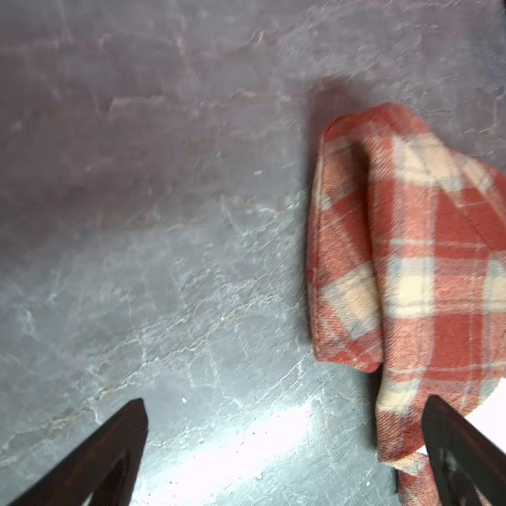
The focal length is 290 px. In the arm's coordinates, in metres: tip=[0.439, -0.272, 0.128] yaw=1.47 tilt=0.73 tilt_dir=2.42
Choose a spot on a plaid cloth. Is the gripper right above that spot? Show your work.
Plaid cloth: pixel (434, 299)
Going straight down, the gripper lands at: (203, 346)
Offset right in the image ≈ 0.159 m
Offset up in the image ≈ 0.029 m
Image right, in the arm's axes = (cos(yaw), sin(yaw)) = (cos(1.47), sin(1.47)) = (0.101, 0.995)
Image up, in the arm's axes = (-sin(yaw), cos(yaw)) = (-0.995, 0.101)
Move = offset right × image right + offset up × image up = 0.159 × (0.101, 0.995) + 0.029 × (-0.995, 0.101) = (-0.013, 0.161) m
Target = tip + move = (0.439, -0.272) + (-0.013, 0.161) = (0.426, -0.111) m
Length of the move = √((-0.013)² + 0.161²) = 0.162 m
Lined up (within 0.02 m)? 0.162 ≥ 0.02, so no
